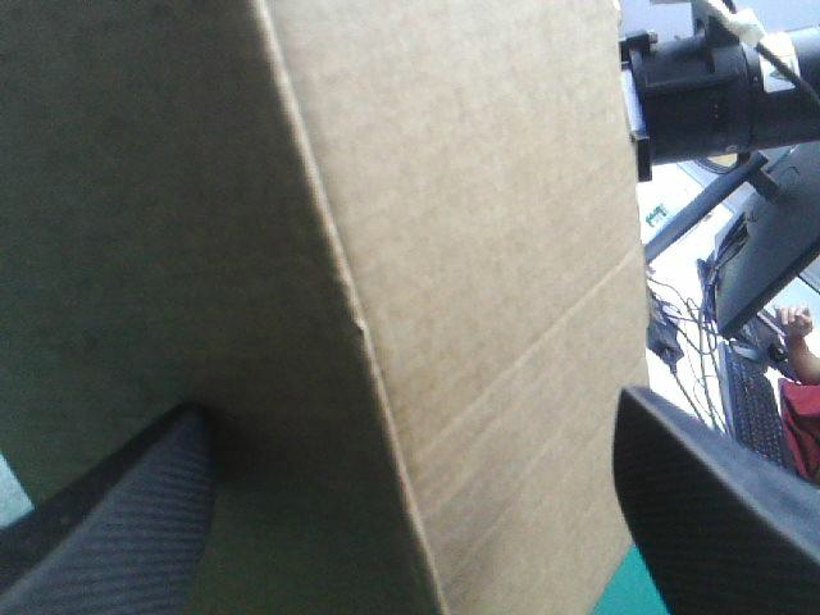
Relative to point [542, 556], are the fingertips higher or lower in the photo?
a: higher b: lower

a

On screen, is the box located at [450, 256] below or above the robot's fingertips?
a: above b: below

a

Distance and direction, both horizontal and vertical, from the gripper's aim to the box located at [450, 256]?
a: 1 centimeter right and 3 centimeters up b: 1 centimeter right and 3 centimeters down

a

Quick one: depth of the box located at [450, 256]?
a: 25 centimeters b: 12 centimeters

b

